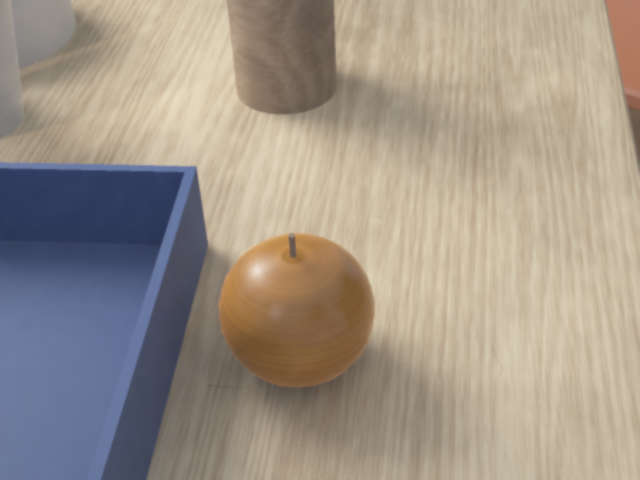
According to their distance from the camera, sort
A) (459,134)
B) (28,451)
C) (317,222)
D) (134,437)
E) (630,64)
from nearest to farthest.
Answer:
(134,437) < (28,451) < (317,222) < (459,134) < (630,64)

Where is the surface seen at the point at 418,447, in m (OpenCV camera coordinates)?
(0.037, 0.077, 0.361)

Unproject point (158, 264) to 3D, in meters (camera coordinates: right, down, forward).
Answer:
(-0.063, 0.010, 0.376)

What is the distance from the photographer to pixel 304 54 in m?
0.514

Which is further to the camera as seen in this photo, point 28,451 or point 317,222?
point 317,222

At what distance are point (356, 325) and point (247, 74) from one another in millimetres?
215

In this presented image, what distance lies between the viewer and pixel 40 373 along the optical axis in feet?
1.287

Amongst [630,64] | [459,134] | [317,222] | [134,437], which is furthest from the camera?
[630,64]

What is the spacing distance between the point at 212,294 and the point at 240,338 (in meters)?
0.073

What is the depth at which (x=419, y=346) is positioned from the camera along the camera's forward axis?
15.73 inches

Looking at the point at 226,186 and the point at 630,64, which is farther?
the point at 630,64

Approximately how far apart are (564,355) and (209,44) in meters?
0.314

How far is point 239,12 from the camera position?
0.505m

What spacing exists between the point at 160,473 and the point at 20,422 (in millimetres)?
61

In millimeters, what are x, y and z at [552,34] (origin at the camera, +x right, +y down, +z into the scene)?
(142, -126, 592)

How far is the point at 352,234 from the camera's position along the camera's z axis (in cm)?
45.6

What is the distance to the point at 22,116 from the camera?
542mm

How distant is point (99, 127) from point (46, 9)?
0.327 feet

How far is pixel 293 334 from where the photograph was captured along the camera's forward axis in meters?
0.350

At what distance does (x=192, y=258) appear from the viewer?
0.421m

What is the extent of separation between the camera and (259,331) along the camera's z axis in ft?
1.156

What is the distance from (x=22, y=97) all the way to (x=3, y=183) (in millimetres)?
141

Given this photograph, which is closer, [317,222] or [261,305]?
[261,305]
